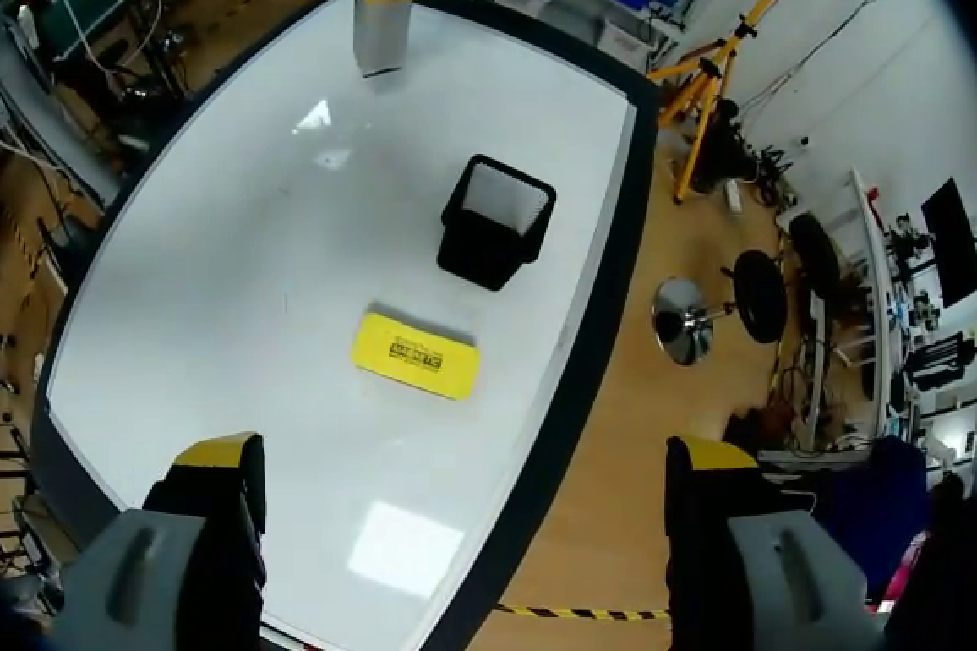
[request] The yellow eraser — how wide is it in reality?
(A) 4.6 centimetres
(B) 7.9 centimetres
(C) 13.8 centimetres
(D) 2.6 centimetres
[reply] (A)
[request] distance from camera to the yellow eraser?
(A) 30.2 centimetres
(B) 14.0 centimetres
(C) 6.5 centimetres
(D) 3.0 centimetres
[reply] (A)
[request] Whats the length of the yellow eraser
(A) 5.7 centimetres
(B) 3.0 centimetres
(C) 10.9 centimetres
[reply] (C)
